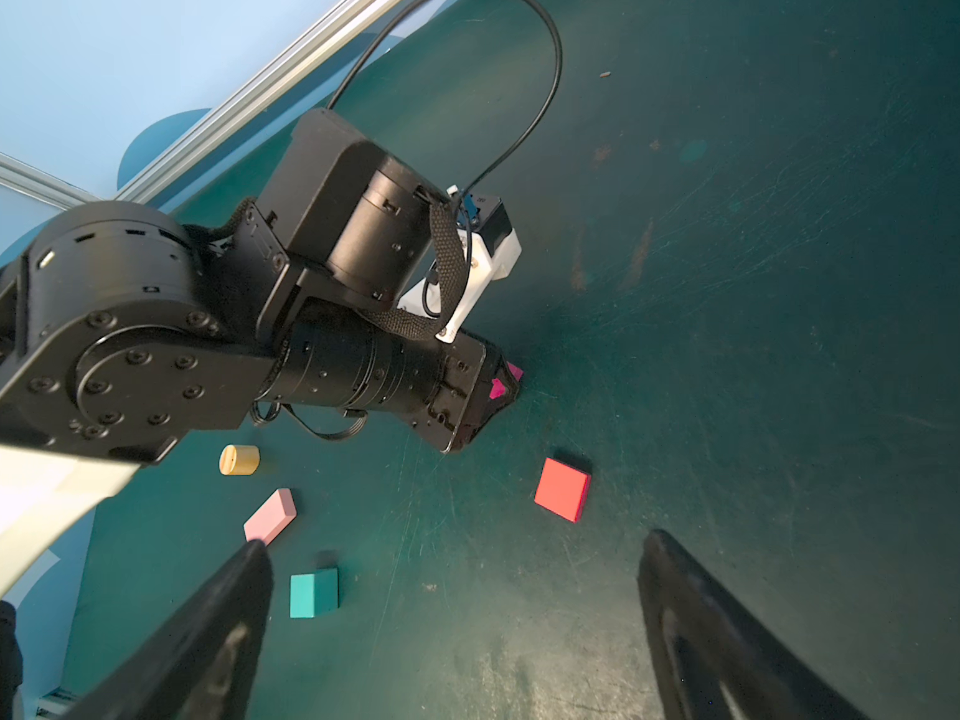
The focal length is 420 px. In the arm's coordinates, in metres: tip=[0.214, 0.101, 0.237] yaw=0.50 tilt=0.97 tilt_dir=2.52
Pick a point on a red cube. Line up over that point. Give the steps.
Red cube: at (562, 487)
Going straight down, the gripper lands at: (626, 515)
Gap right in the picture ≈ -0.036 m
Gap up in the picture ≈ 0.017 m
Picture right, in the arm's axes = (cos(yaw), sin(yaw)) = (cos(0.50), sin(0.50)) = (0.878, 0.479)
Picture up, in the arm's axes = (-sin(yaw), cos(yaw)) = (-0.479, 0.878)
Move = gap right · picture right + gap up · picture up = -0.036 · (0.878, 0.479) + 0.017 · (-0.479, 0.878) = (-0.040, -0.002) m
Goal = tip + move = (0.214, 0.101) + (-0.040, -0.002) = (0.174, 0.099) m
Length of the move = √((-0.040)² + (-0.002)²) = 0.040 m
Already lined up (within 0.02 m)? 0.040 ≥ 0.02, so no
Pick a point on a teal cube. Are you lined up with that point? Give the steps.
Teal cube: at (317, 587)
Going straight down, the gripper lands at: (626, 515)
Gap right in the picture ≈ -0.256 m
Gap up in the picture ≈ -0.055 m
Picture right, in the arm's axes = (cos(yaw), sin(yaw)) = (cos(0.50), sin(0.50)) = (0.878, 0.479)
Picture up, in the arm's axes = (-sin(yaw), cos(yaw)) = (-0.479, 0.878)
Move = gap right · picture right + gap up · picture up = -0.256 · (0.878, 0.479) + (-0.055) · (-0.479, 0.878) = (-0.198, -0.171) m
Goal = tip + move = (0.214, 0.101) + (-0.198, -0.171) = (0.016, -0.070) m
Length of the move = √((-0.198)² + (-0.171)²) = 0.262 m
Lined up (within 0.02 m)? 0.262 ≥ 0.02, so no
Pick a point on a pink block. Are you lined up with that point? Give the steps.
Pink block: at (268, 522)
Going straight down, the gripper lands at: (626, 515)
Gap right in the picture ≈ -0.345 m
Gap up in the picture ≈ -0.010 m
Picture right, in the arm's axes = (cos(yaw), sin(yaw)) = (cos(0.50), sin(0.50)) = (0.878, 0.479)
Picture up, in the arm's axes = (-sin(yaw), cos(yaw)) = (-0.479, 0.878)
Move = gap right · picture right + gap up · picture up = -0.345 · (0.878, 0.479) + (-0.010) · (-0.479, 0.878) = (-0.298, -0.174) m
Goal = tip + move = (0.214, 0.101) + (-0.298, -0.174) = (-0.084, -0.073) m
Length of the move = √((-0.298)² + (-0.174)²) = 0.345 m
Lined up (within 0.02 m)? 0.345 ≥ 0.02, so no
